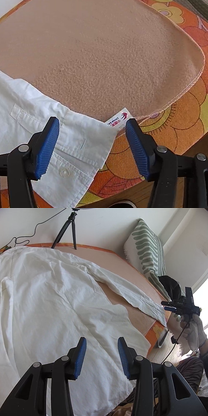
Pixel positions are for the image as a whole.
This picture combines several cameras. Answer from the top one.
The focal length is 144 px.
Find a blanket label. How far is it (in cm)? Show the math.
Position in the image: (119, 120)
Edge pixels: (112, 126), (130, 113)
Size in the image = √((130 - 112)² + (126 - 113)²) = 22 px
Physical size ≈ 2.2 cm
Distance = focal length × physical size / size in the image = 144 × 2.2 / 22 = 14.4 cm
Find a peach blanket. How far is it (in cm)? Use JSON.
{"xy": [102, 37], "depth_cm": 19.7}
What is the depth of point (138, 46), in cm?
16.9
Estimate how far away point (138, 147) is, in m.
0.080
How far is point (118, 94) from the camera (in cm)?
14.9
